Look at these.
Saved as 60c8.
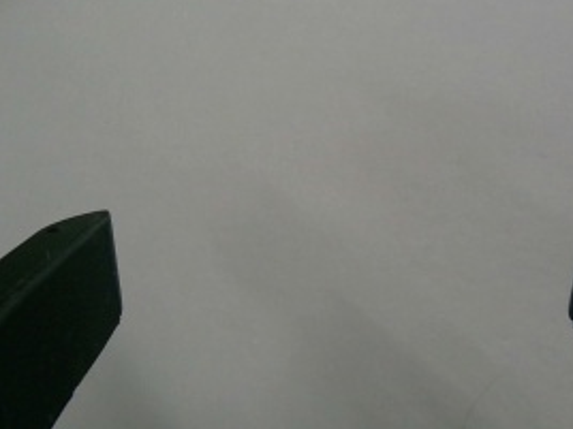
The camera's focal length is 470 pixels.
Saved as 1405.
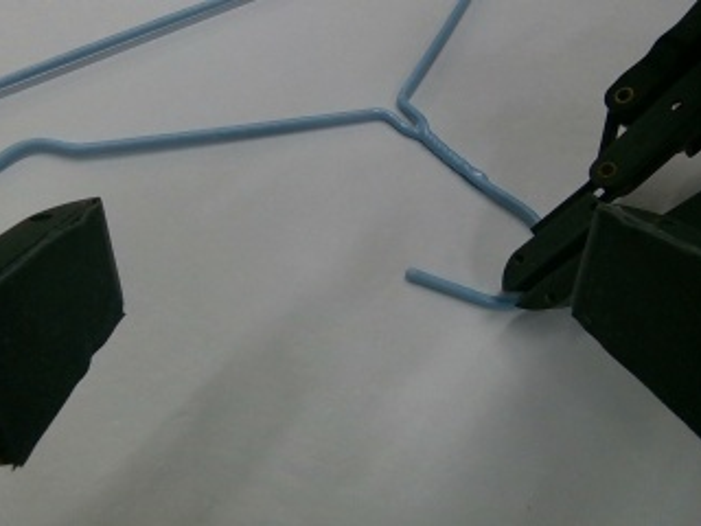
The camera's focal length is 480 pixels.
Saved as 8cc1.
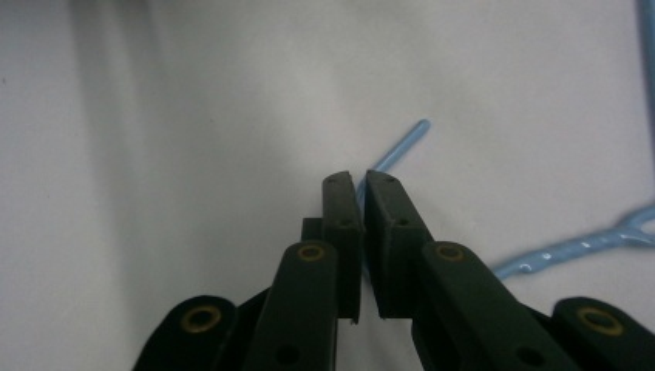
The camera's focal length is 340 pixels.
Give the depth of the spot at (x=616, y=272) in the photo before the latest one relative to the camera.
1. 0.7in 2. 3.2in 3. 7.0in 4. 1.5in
2.
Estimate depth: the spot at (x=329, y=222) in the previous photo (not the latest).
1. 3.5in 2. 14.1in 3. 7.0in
3.
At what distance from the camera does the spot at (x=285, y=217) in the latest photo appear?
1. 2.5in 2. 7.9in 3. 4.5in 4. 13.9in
3.
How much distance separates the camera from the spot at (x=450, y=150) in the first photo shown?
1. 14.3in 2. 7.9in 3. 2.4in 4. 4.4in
2.
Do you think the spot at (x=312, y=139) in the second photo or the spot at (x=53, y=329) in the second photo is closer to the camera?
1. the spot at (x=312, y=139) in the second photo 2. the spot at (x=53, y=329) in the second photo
2.
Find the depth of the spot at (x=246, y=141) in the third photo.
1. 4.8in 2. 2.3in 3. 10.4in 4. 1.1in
1.
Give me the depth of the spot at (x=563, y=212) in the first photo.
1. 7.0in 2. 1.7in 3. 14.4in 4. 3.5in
1.
